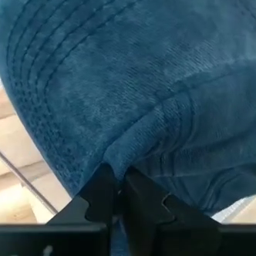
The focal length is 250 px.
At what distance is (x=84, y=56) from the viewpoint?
0.110 meters

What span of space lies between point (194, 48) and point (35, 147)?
197 mm

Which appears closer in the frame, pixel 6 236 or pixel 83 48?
pixel 6 236

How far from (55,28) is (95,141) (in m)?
0.053

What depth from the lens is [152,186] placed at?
8.2cm

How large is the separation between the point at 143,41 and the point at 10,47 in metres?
0.061

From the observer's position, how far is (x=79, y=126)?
113 mm

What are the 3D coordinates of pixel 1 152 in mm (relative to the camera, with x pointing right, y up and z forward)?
(-137, -26, 253)

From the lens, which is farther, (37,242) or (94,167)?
(94,167)

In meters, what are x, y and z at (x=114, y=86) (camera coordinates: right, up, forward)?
(-0.006, 0.018, 0.111)

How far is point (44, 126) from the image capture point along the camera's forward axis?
0.384 feet

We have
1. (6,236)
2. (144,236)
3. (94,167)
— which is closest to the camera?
(6,236)

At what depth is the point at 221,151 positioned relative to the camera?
0.125 metres

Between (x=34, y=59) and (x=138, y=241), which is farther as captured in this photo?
(x=34, y=59)

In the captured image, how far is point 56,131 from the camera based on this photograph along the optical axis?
4.56 inches

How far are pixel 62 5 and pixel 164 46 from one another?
0.048 m

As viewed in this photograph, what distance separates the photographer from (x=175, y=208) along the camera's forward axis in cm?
6.7

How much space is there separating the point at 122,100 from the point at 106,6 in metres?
0.041

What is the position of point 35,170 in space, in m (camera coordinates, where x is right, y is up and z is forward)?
(-0.098, -0.046, 0.254)

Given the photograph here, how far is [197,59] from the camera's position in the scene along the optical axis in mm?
115

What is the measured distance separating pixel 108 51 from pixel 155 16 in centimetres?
2.5

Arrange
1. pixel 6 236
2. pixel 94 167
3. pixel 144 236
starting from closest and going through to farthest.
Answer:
pixel 6 236 < pixel 144 236 < pixel 94 167

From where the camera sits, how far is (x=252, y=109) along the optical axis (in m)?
0.123
